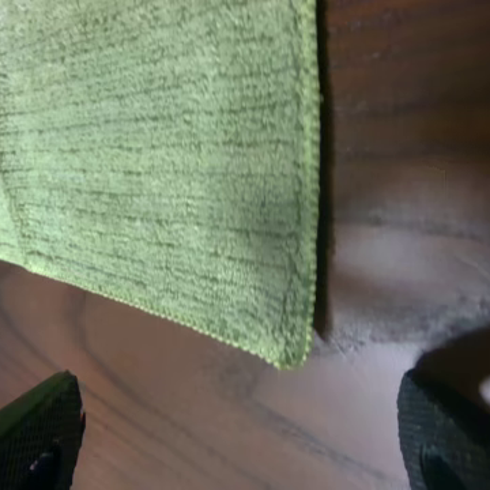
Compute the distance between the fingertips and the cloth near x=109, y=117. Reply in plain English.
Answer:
About 0.091 m from the cloth near x=109, y=117.
